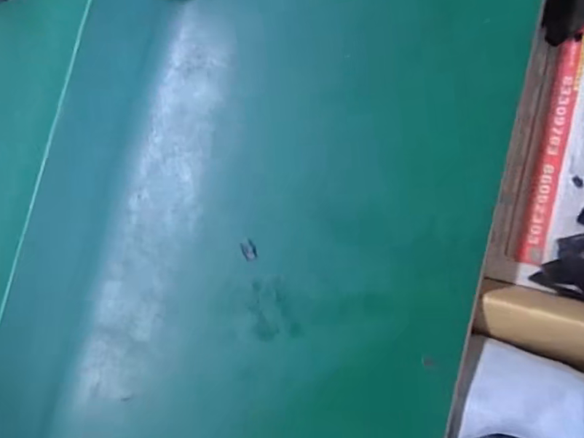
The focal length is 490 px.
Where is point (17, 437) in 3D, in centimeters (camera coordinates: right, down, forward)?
(-20.3, 16.0, 35.1)

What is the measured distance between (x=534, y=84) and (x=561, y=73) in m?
0.031

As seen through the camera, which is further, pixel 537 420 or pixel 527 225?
pixel 527 225

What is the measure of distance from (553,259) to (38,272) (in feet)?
1.594

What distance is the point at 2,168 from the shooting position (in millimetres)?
368

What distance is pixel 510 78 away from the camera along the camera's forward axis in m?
0.319

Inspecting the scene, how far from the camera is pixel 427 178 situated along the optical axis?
1.099 feet

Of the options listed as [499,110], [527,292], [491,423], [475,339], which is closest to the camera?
[499,110]

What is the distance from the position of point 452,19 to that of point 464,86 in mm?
47

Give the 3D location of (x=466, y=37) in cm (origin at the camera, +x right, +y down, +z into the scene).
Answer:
(11.3, -12.0, 32.4)

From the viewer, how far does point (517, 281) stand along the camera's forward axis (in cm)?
52.8

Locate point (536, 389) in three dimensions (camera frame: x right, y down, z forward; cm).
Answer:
(17.3, 12.1, 36.8)

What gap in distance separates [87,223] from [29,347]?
102 millimetres

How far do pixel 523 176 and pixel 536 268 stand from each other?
97 mm

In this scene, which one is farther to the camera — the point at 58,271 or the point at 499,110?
the point at 58,271

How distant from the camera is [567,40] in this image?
21.05 inches

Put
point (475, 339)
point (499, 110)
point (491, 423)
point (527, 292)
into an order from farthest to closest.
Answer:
point (527, 292), point (475, 339), point (491, 423), point (499, 110)

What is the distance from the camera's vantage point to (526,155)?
1.758ft

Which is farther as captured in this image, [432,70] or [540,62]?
[540,62]

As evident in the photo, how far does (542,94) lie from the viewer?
0.537m

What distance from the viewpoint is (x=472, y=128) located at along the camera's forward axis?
323 millimetres

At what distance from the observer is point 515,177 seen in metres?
0.536

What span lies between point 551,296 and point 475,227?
257 mm
